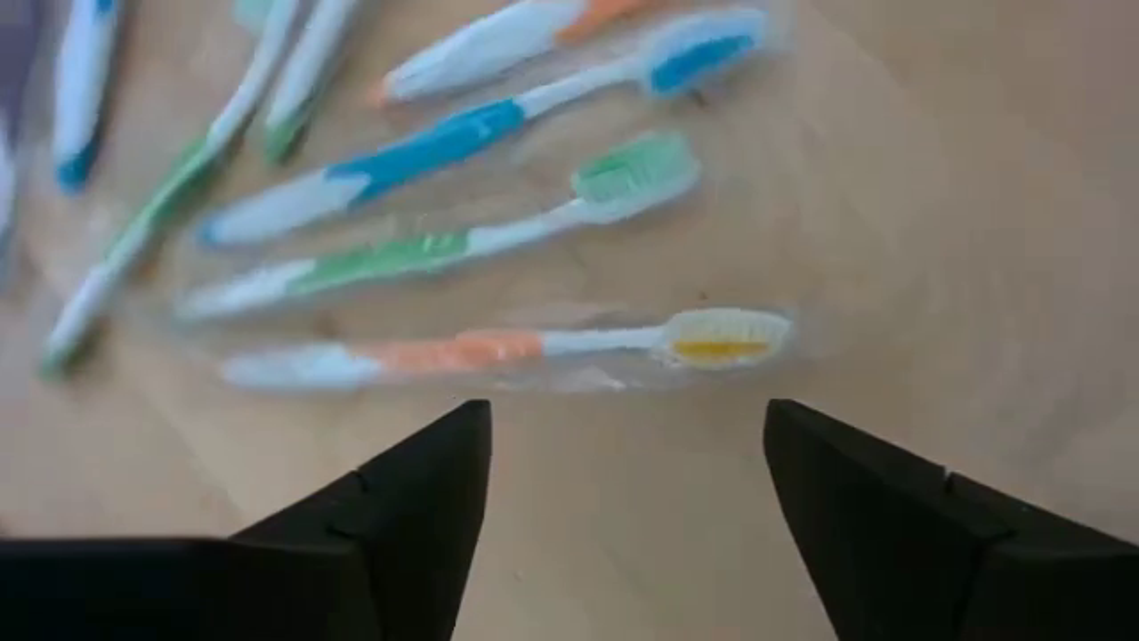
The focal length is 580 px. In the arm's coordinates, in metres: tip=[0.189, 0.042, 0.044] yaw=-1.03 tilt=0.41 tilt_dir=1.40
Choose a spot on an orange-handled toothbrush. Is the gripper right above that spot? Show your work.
Orange-handled toothbrush: pixel (518, 349)
Where the gripper would land: (670, 372)
Error right in the image ≈ -0.045 m
Error up in the image ≈ 0.005 m
Image right, in the arm's axes = (cos(yaw), sin(yaw)) = (cos(-1.03), sin(-1.03)) = (0.515, -0.857)
Image up, in the arm's axes = (-sin(yaw), cos(yaw)) = (0.857, 0.515)
Move = error right × image right + error up × image up = -0.045 × (0.515, -0.857) + 0.005 × (0.857, 0.515) = (-0.019, 0.041) m
Target = tip + move = (0.189, 0.042) + (-0.019, 0.041) = (0.170, 0.083) m
Distance to move = √((-0.019)² + 0.041²) = 0.045 m
Lined up (within 0.02 m)? 0.045 ≥ 0.02, so no
